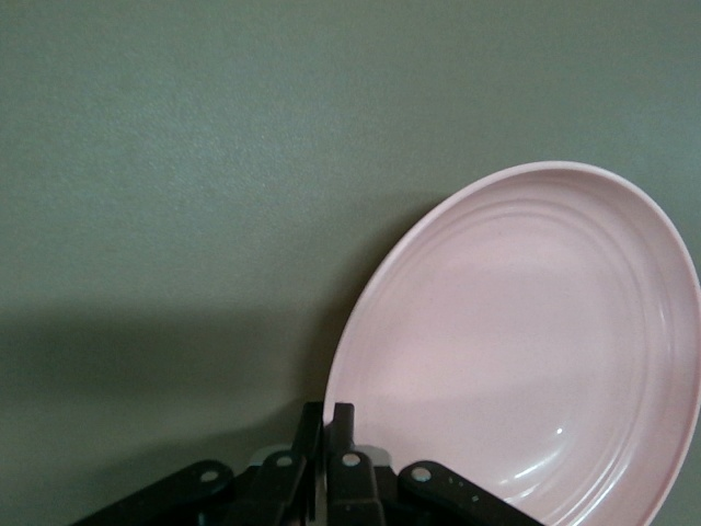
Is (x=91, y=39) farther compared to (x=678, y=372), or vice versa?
(x=678, y=372)

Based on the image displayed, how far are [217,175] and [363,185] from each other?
0.184ft

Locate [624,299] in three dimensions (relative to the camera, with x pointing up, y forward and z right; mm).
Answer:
(-15, 193, 124)

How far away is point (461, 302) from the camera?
0.565ft

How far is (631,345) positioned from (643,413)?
32mm

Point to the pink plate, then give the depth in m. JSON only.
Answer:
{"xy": [527, 352], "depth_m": 0.186}

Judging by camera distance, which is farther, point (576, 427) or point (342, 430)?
point (576, 427)

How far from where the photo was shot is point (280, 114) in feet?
0.518

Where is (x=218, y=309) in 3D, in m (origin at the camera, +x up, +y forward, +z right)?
(-0.015, 0.153, -0.049)

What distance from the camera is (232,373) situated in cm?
15.6

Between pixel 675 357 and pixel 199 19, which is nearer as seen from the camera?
pixel 199 19

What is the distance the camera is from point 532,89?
0.201m

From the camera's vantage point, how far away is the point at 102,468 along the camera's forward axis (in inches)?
5.58

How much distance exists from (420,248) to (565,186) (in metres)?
0.064

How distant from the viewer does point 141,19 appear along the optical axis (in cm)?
13.9

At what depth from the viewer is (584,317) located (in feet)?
0.633

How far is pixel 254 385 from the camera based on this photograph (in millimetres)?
159

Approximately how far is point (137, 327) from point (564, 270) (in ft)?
0.566
